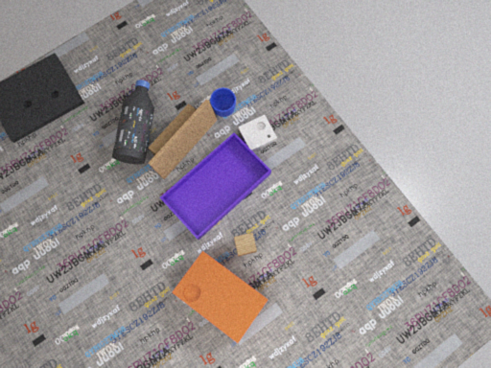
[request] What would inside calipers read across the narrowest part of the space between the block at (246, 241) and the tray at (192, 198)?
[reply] Roughly 4.8 cm
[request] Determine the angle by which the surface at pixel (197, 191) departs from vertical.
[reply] Roughly 90 deg
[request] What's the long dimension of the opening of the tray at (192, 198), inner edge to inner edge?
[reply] Roughly 20.0 cm
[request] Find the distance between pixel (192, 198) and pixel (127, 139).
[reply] Roughly 18.1 cm
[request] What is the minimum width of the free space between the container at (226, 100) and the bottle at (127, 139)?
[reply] Roughly 12.2 cm
